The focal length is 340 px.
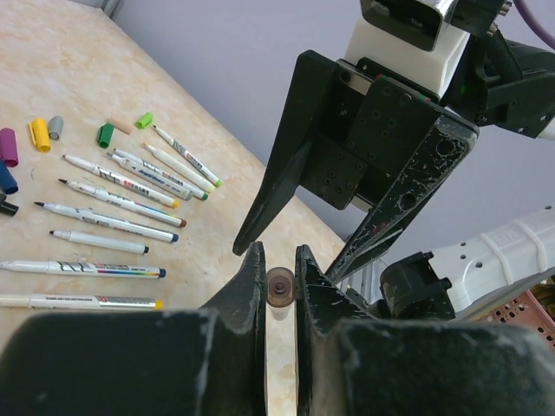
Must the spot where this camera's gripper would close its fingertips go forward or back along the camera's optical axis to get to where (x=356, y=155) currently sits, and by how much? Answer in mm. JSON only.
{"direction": "forward", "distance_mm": 60}

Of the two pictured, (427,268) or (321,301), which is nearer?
(321,301)

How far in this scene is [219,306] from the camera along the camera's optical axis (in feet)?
0.264

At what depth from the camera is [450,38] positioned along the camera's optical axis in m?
0.161

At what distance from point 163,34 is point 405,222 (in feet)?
2.352

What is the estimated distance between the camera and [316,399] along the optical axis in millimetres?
65

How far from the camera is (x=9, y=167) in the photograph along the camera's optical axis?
30.2 cm

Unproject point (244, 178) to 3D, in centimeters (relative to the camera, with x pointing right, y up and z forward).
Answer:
(-6.6, 5.2, 59.6)

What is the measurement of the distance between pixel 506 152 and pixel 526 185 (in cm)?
7.8

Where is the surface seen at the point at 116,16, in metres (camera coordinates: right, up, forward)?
(-0.360, 0.417, 0.729)

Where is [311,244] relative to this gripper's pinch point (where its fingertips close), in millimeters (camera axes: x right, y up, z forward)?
(52, -45, 453)

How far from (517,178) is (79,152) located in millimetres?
729

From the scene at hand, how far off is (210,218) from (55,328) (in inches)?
16.70

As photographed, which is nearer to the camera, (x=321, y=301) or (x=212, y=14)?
(x=321, y=301)

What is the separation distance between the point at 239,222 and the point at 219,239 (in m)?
0.064

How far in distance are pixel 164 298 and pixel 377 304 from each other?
0.906 ft

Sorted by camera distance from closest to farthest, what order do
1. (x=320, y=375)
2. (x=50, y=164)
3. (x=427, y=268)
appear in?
(x=320, y=375) < (x=50, y=164) < (x=427, y=268)

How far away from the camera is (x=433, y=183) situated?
173 mm

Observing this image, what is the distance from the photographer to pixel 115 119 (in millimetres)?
448

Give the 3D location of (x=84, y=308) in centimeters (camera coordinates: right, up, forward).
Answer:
(-15.1, -7.6, 25.7)

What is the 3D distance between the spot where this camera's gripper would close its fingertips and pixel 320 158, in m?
0.096

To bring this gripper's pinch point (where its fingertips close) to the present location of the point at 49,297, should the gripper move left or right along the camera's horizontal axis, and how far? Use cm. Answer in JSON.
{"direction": "left", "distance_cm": 16.9}

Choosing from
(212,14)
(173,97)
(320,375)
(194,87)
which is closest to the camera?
(320,375)

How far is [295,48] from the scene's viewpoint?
2.177 feet

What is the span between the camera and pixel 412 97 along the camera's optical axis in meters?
0.174

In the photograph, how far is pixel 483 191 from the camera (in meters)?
0.666

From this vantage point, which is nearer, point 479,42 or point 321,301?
point 321,301
